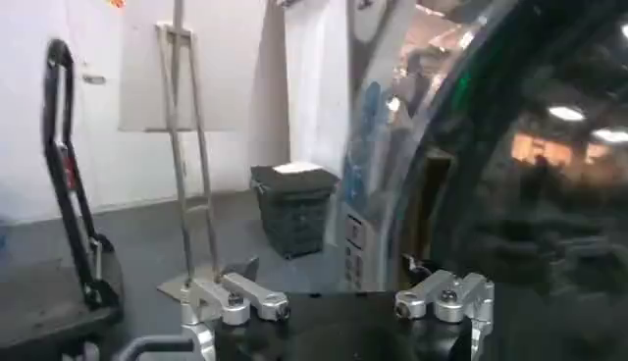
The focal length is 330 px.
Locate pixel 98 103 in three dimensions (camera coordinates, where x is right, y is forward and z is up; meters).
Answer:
(-1.749, 2.569, 0.665)

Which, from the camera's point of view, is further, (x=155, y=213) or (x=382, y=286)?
(x=155, y=213)

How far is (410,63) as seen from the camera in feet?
0.659

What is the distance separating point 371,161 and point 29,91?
119.83 inches

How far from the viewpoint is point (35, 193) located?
2.408m

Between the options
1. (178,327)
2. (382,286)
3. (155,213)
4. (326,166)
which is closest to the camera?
(382,286)

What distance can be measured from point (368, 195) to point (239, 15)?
54.11 inches

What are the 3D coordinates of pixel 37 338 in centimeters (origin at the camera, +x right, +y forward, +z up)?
(-66.2, 76.2, -35.9)

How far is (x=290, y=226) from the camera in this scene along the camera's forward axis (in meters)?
1.548

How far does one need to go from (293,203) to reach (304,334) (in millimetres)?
1389

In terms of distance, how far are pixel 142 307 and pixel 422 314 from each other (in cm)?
135.0

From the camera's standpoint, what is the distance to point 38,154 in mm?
2394

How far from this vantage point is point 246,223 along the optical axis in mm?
2218

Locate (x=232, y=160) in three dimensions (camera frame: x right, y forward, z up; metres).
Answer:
(-0.814, 3.089, 0.252)

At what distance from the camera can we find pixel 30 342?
0.759m

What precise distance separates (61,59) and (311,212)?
1072 mm

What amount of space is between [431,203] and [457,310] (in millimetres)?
116

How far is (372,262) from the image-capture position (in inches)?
9.37

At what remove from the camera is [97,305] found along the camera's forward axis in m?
0.848

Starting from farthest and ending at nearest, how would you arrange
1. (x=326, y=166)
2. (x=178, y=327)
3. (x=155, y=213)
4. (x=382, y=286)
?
(x=155, y=213)
(x=326, y=166)
(x=178, y=327)
(x=382, y=286)

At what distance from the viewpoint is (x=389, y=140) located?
0.215m

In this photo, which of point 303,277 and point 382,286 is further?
point 303,277
